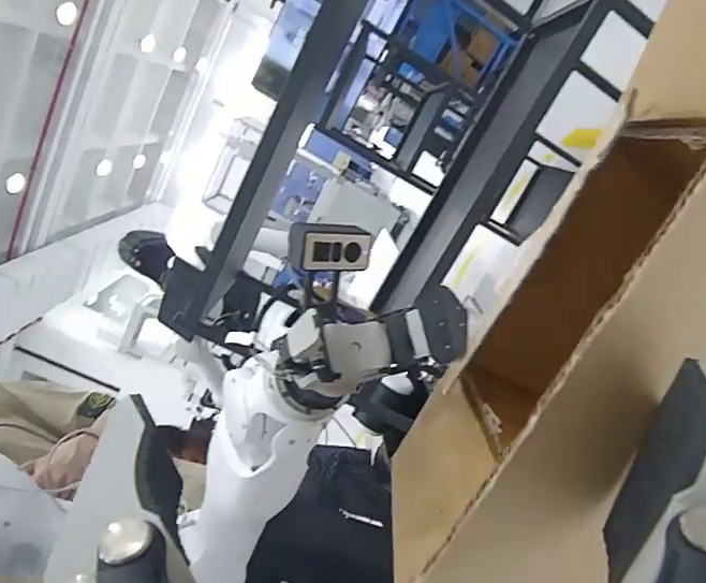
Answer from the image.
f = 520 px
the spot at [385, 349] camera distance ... 410 mm.
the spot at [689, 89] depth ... 301 mm.
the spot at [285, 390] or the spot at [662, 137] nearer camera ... The spot at [662, 137].
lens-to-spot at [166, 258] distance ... 1875 mm.
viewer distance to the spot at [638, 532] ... 75 mm.
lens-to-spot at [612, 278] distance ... 435 mm.
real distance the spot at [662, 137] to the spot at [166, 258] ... 1741 mm.
